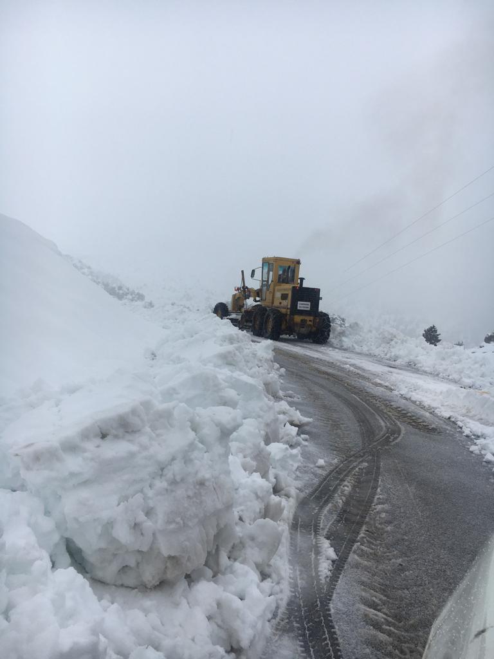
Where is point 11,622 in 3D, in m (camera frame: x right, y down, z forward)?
(-0.80, 0.99, 1.51)

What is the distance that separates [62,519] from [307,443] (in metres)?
3.90

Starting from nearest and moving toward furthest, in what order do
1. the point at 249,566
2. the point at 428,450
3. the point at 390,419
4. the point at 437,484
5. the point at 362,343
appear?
the point at 249,566
the point at 437,484
the point at 428,450
the point at 390,419
the point at 362,343

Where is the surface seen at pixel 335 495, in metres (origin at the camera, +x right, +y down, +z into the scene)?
(0.83, 1.56, 4.17)

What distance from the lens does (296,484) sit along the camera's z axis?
4.32 meters

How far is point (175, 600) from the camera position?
7.18ft

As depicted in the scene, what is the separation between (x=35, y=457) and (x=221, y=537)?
3.89 ft

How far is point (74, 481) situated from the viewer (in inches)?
84.5

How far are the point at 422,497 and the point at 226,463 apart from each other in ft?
8.24

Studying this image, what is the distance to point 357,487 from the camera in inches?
173

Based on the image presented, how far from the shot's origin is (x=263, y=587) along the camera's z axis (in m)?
2.63

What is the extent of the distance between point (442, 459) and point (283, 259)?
13428 mm

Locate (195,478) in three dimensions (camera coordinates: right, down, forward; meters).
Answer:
(-0.29, 0.82, 2.46)

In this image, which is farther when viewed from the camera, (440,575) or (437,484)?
(437,484)

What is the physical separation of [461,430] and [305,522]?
4249 millimetres

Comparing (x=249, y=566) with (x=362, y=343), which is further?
(x=362, y=343)

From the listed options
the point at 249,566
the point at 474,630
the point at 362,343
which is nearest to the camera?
the point at 474,630

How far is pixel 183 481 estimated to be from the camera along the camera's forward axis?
2.41m

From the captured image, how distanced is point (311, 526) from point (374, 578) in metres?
0.70

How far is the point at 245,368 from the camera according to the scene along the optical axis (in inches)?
246

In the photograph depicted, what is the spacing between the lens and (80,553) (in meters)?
2.13

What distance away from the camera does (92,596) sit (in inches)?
72.6

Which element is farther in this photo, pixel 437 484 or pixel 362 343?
pixel 362 343
